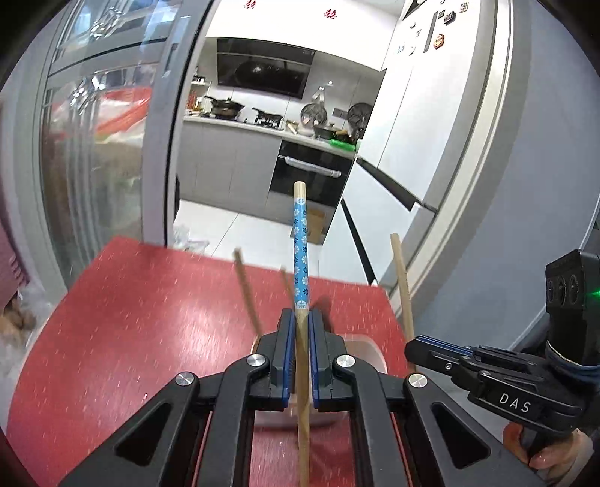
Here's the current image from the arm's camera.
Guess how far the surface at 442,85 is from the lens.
About 44.1 cm from the camera.
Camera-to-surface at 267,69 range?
Roughly 159.4 cm.
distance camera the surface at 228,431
4.4 cm.
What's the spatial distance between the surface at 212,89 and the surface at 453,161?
Somewhere around 226.6 cm.
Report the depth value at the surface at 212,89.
The depth is 171.2 cm.
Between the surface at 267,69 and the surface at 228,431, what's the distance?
Roughly 235.5 cm.
